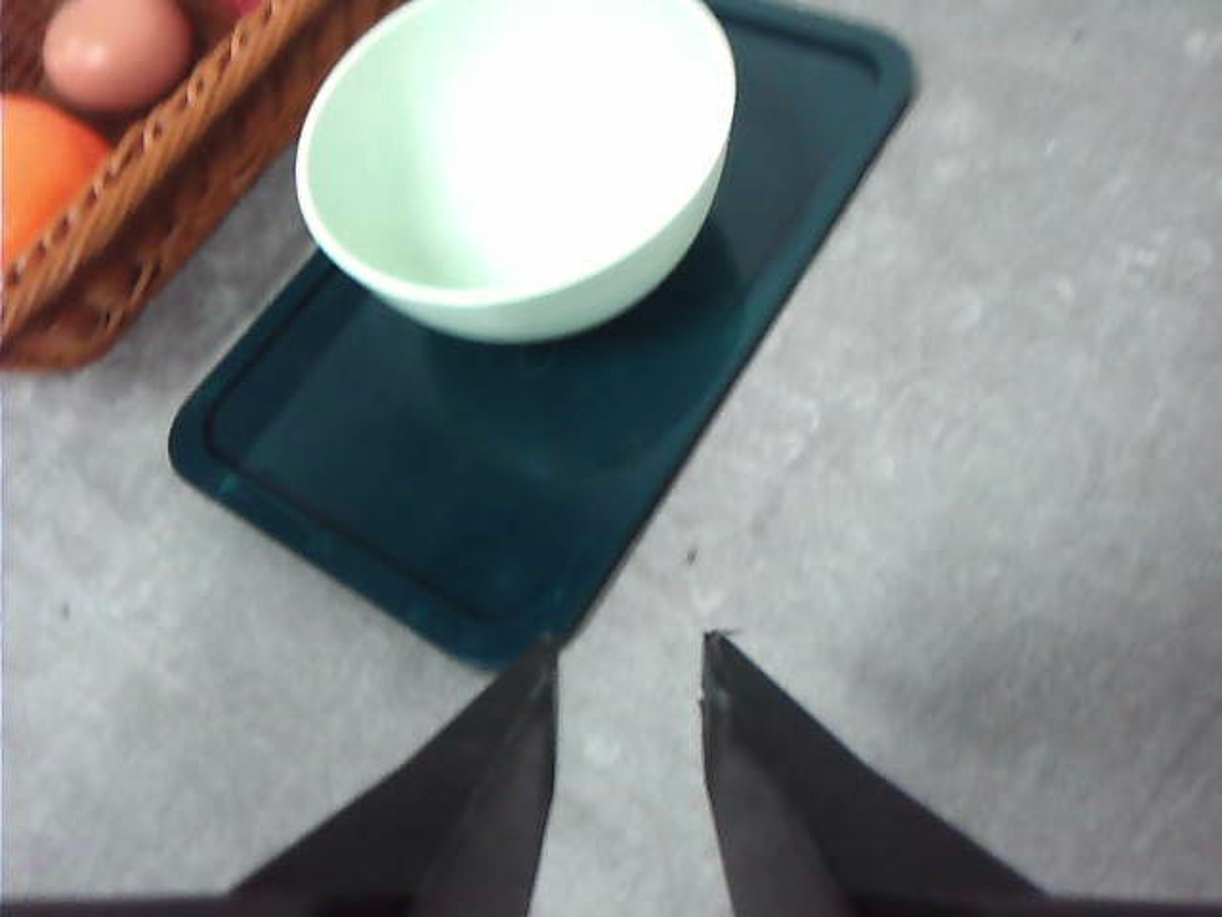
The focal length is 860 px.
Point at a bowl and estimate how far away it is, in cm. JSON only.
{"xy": [510, 161], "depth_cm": 30.9}
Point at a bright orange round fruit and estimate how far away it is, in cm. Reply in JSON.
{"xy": [52, 151], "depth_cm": 29.4}
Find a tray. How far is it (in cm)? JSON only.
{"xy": [472, 486], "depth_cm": 27.3}
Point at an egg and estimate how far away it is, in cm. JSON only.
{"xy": [117, 56], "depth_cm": 33.4}
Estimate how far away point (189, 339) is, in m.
0.32
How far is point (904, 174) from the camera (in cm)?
30.1
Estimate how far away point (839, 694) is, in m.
0.23
